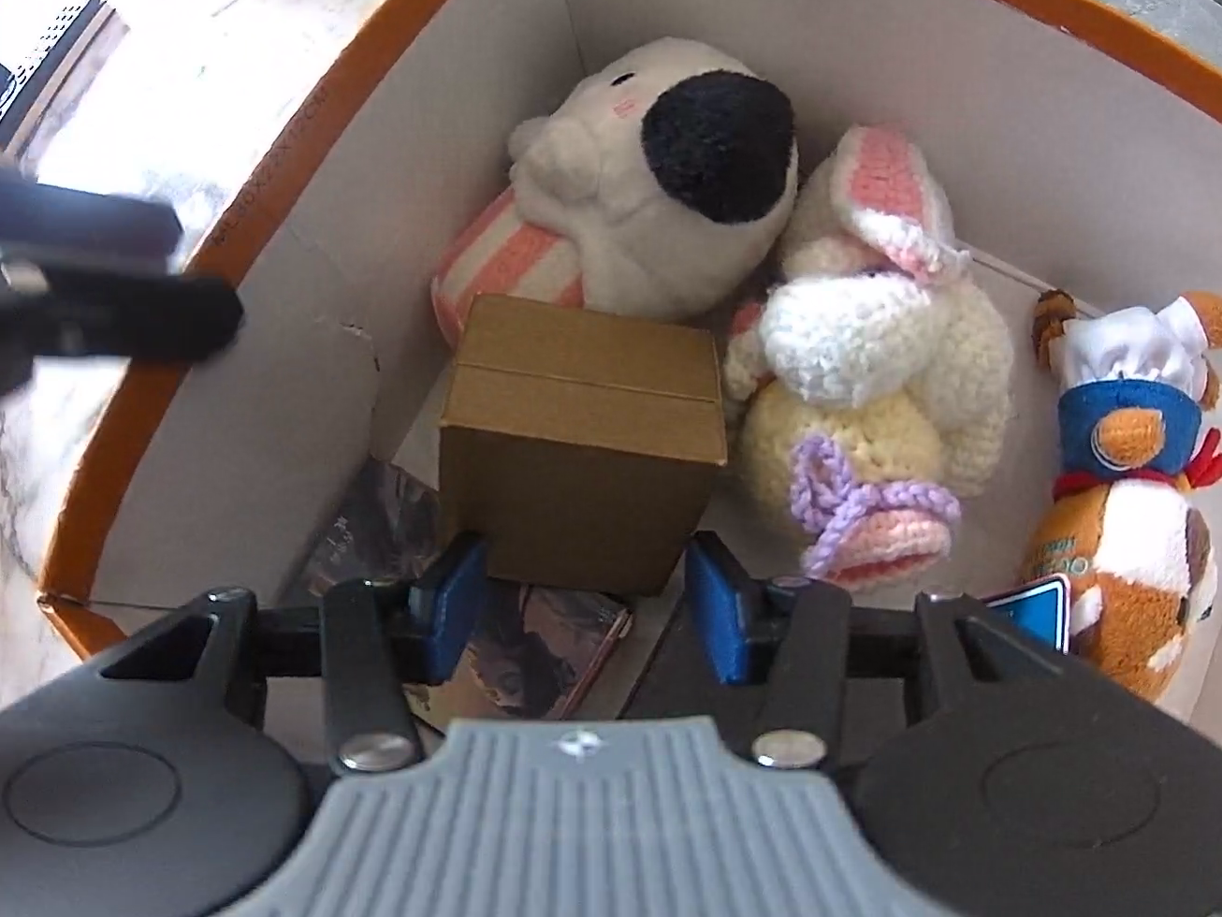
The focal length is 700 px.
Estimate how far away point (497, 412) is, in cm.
10.8
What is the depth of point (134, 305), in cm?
10.1
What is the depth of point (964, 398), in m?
0.129
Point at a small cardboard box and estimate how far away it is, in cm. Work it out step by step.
Position in the image: (577, 443)
Endpoints: (439, 426), (718, 472)
Span in pixels = √((718 - 439)² + (472 - 426)²) = 283 px
Actual span ≈ 4.4 cm
Distance from the camera = focal length × actual span / span in pixels = 700 × 4.4 / 283 = 10.9 cm
